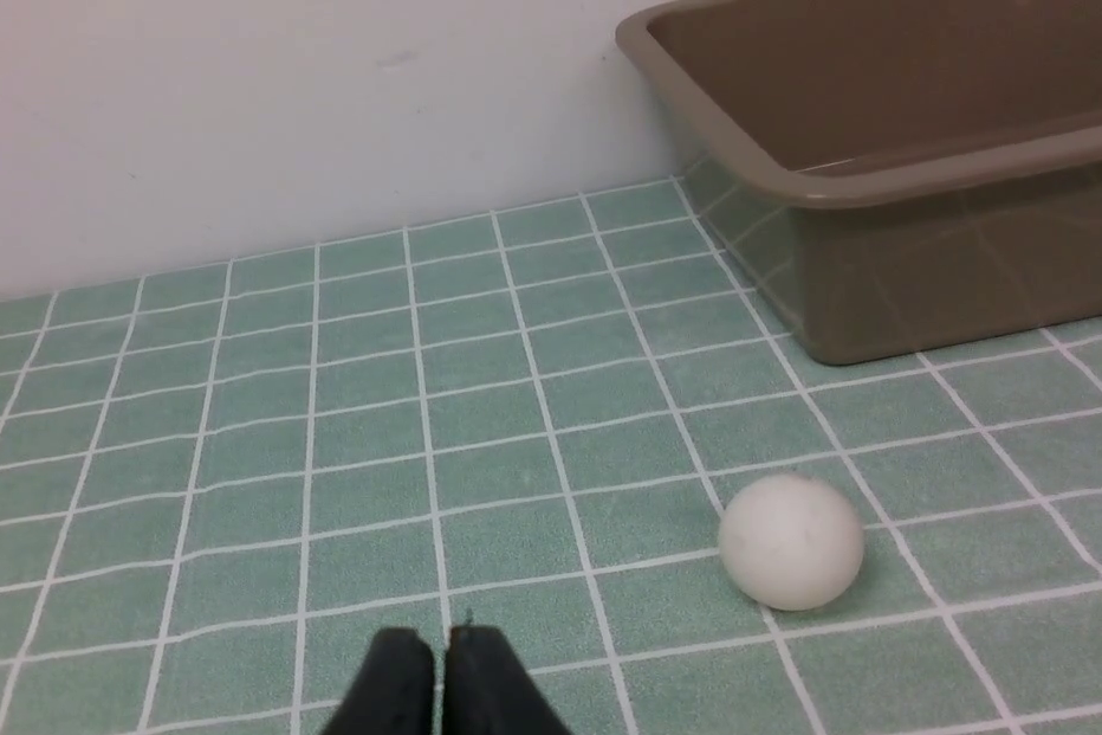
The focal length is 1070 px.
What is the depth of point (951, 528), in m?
0.332
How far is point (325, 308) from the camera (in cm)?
50.4
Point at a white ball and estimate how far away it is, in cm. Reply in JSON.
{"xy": [790, 524], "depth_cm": 30.5}
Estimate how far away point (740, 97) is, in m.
0.509
